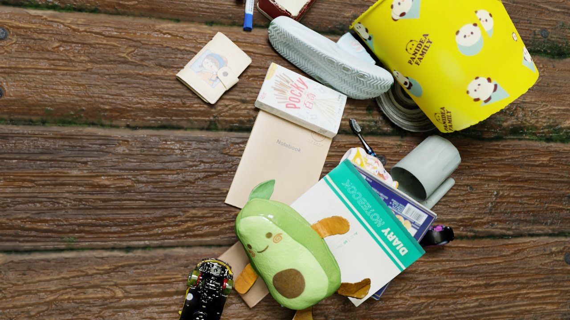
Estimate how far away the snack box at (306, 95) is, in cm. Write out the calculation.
Endpoints: (262, 83), (342, 116)
Actual size ≈ 15.7 cm
Apparent size = sqrt((342 - 262)^2 + (116 - 83)^2) = 87 px
Focal length ≈ 410 px
Depth = focal length * actual size / apparent size = 410 * 15.7 / 87 = 74.0 cm
